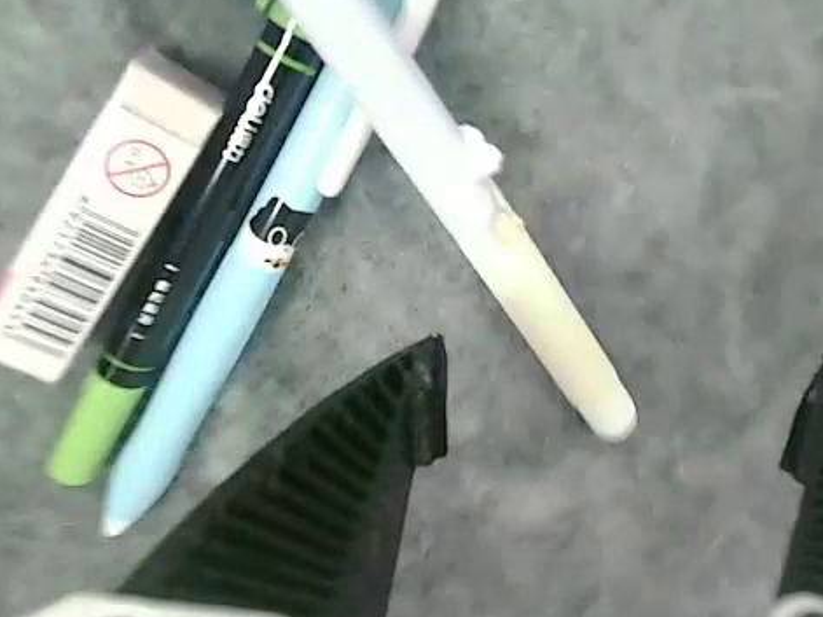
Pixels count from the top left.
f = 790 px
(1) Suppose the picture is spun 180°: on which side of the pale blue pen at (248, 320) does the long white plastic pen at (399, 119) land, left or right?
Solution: Left
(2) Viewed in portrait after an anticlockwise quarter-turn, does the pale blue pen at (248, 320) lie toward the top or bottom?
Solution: Bottom
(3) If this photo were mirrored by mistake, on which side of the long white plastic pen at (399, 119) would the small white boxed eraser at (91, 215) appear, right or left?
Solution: Right
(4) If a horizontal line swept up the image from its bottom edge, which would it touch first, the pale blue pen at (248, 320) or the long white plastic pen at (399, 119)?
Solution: The pale blue pen
